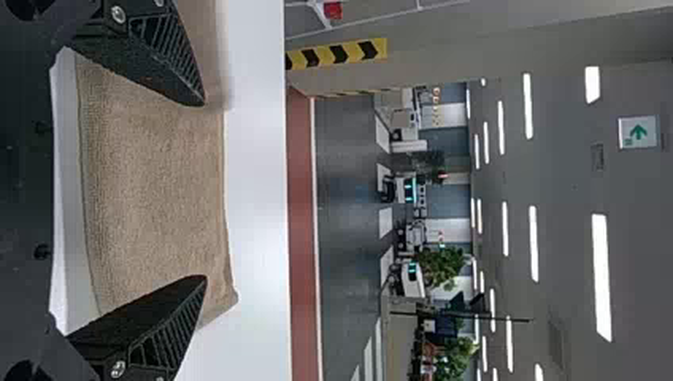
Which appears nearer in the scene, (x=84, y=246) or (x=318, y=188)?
(x=84, y=246)

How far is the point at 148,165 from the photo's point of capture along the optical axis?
11.43 inches

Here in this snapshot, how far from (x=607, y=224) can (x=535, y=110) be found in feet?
9.160

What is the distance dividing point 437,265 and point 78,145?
29.871ft

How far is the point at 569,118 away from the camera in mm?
4199

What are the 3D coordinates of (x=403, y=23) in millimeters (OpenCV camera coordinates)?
(372, -992, 2049)

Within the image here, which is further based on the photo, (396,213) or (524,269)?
(396,213)

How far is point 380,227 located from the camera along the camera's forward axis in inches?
266.43

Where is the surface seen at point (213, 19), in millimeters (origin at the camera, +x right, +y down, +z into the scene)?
(-142, -188, 380)

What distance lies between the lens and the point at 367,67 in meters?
2.351

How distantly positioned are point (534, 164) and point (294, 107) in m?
4.649

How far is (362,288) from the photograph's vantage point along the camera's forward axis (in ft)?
16.760

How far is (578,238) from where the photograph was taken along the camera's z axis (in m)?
4.035

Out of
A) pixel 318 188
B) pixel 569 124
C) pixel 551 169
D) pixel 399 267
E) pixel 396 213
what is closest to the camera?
pixel 318 188

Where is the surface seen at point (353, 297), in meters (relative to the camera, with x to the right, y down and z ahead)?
(0.151, 1.429, 4.531)

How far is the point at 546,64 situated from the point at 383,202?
493.6 cm

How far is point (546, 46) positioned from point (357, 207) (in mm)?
3295

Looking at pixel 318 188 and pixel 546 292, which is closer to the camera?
pixel 318 188

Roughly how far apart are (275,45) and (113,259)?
1.399ft

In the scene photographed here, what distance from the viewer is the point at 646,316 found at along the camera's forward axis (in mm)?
2766

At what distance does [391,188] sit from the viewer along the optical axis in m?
7.235

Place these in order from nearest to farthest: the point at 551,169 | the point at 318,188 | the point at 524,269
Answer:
the point at 318,188 < the point at 551,169 < the point at 524,269

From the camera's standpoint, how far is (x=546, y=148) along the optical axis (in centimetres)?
508.8
